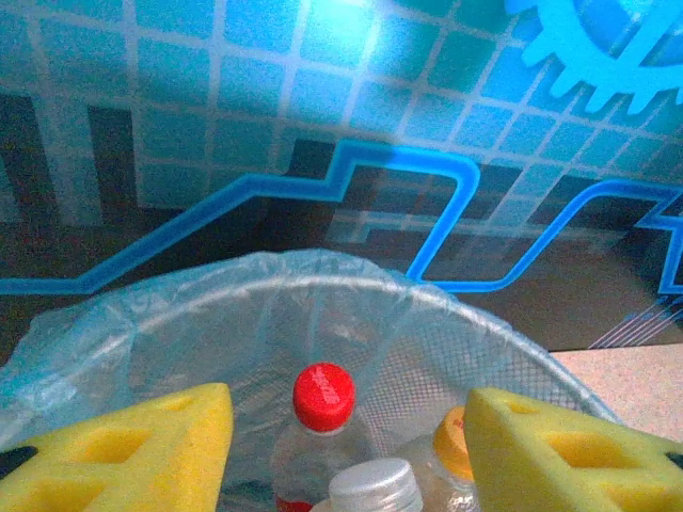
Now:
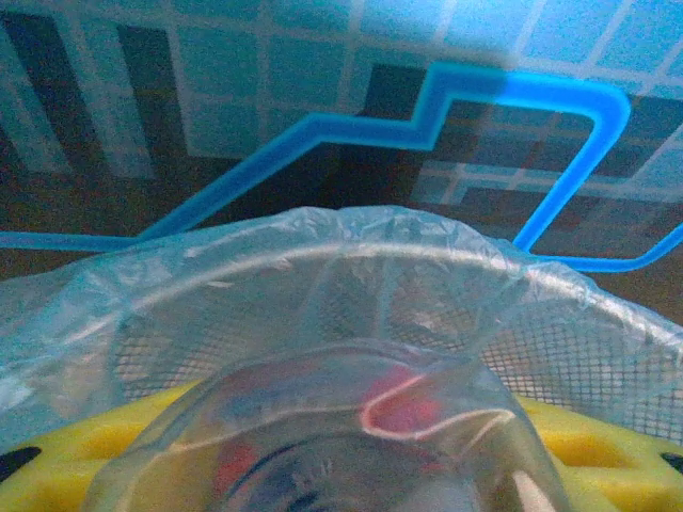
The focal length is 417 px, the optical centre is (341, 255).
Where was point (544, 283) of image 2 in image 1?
[422, 298]
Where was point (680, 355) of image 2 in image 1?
[505, 340]
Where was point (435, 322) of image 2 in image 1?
[351, 332]
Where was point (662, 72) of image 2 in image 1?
[496, 148]
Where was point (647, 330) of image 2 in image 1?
[486, 326]
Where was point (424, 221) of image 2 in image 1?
[341, 260]
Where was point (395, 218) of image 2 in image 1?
[321, 258]
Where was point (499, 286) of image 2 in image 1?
[393, 303]
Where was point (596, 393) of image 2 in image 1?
[462, 374]
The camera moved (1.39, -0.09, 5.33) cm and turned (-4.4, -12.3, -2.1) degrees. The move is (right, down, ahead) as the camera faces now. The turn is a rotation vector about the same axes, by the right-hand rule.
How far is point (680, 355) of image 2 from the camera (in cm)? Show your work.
Match in image 1: (505, 340)
Lens distortion: small
Without the rotation = (505, 340) rotated by (4.4, 12.3, 2.1) degrees = (613, 323)
Disparity in x = 613 - 680 = -67 px
Pixels from centre = 613 - 341 = 272 px
Depth = (focal length * move right - pixels from centre * move ahead) / disparity = (417 * 1.39 - 272 * 5.33) / (-67) = (579.63 - 1449.76) / (-67) = -870.13 / (-67) = 13.0 cm
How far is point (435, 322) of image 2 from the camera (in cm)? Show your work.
Match in image 1: (351, 332)
Lens distortion: small
Without the rotation = (351, 332) rotated by (4.4, 12.3, 2.1) degrees = (440, 303)
Disparity in y = 303 - 322 = -19 px
Pixels from centre = 303 - 255 = 48 px
Depth = (focal length * move down - pixels from centre * move ahead) / disparity = (417 * (-0.09) - 48 * 5.33) / (-19) = (-37.53 - 255.84) / (-19) = -293.37 / (-19) = 15.4 cm
